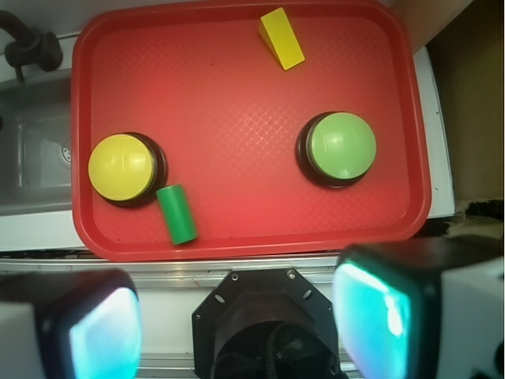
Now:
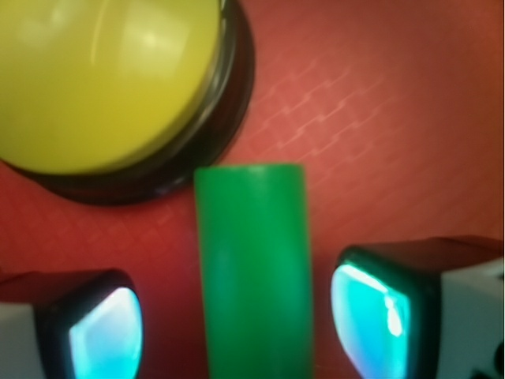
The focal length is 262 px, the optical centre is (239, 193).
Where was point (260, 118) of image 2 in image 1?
[171, 169]
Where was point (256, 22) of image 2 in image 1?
[163, 138]
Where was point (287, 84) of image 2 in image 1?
[177, 156]
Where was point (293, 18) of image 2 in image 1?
[175, 133]
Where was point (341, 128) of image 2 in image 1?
[198, 166]
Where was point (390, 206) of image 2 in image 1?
[219, 186]
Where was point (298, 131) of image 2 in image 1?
[184, 170]
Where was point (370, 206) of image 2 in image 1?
[213, 188]
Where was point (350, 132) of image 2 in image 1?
[201, 166]
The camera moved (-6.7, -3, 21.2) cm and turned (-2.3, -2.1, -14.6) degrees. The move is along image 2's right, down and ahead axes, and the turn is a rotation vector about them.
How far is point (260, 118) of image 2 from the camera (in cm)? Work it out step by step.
Match in image 1: (171, 169)
Lens distortion: small
Corrected for the turn = (171, 169) rotated by (2.3, 2.1, 14.6) degrees = (190, 144)
Disparity in x = 190 − 260 = -70 px
Pixels from centre = 190 − 239 = -49 px
Depth = (focal length × move right − pixels from centre × move ahead) ÷ disparity = (262 × (-6.7) − (-49) × 21.2) ÷ (-70) = (-1755.4 − (-1038.8)) ÷ (-70) = -716.6 ÷ (-70) = 10.2 cm
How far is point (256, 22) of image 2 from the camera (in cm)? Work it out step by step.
Match in image 1: (163, 138)
Lens distortion: too large to triangulate
Depth ≈ 10.2 cm
